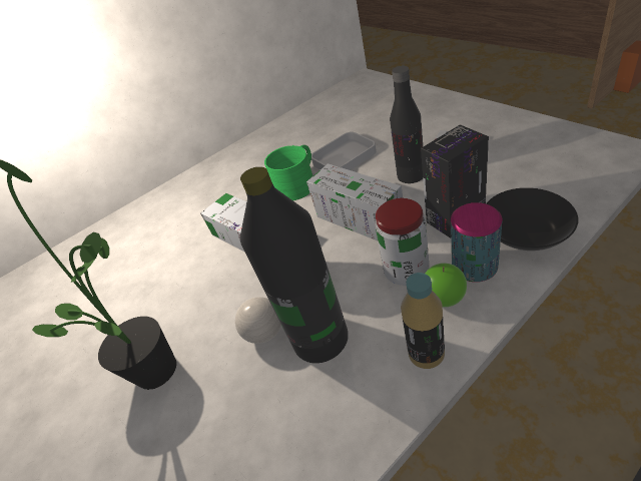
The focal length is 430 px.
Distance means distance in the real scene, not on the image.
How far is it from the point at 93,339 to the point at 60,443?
180mm

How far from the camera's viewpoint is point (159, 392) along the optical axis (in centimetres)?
67.2

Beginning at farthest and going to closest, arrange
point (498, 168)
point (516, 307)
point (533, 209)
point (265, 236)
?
point (498, 168), point (533, 209), point (516, 307), point (265, 236)

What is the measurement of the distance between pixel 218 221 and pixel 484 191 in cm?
49.4

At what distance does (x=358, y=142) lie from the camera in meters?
1.047

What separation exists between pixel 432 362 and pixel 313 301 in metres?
0.186

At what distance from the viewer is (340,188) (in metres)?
0.782

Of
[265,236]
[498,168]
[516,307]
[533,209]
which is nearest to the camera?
[265,236]

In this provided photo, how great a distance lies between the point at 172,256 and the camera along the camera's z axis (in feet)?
2.950

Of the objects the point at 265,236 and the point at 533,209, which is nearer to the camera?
the point at 265,236

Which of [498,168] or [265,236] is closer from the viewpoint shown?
[265,236]

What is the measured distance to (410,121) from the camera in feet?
2.618

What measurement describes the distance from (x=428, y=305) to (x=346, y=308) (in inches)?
8.35

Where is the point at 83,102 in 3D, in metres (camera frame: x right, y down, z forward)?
(-0.486, -0.284, 0.931)

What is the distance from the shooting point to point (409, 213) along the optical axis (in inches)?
24.95

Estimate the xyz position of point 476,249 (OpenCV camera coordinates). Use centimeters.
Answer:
(23.0, 1.2, 62.2)

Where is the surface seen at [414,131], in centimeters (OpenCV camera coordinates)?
(17.9, -20.7, 81.3)

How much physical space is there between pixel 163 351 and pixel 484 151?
584 mm

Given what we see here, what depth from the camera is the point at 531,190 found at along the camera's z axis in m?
0.743

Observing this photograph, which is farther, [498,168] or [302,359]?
[498,168]

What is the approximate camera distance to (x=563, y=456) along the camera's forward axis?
1278mm

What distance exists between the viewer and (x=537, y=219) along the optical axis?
0.735 meters

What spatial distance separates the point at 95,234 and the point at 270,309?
0.881 feet
